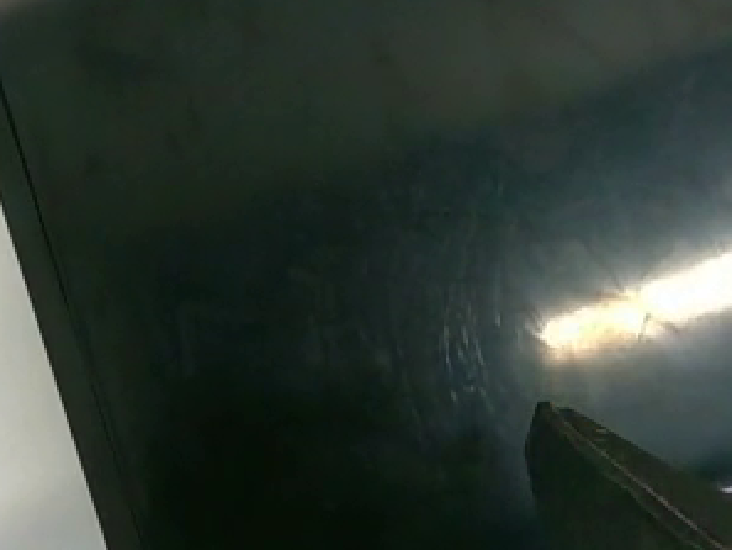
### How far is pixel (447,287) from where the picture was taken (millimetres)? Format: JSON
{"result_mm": 206}

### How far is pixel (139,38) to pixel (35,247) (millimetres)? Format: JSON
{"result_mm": 53}

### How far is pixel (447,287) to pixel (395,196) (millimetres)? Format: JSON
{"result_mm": 23}

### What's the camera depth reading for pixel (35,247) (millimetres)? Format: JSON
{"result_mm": 212}

